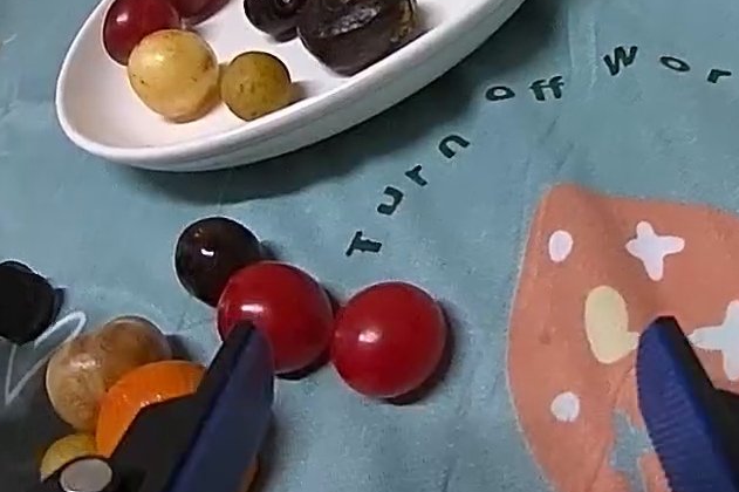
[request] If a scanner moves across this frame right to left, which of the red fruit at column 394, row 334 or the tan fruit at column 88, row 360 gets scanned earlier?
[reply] The red fruit
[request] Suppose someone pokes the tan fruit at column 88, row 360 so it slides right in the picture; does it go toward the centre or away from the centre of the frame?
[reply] Toward the centre
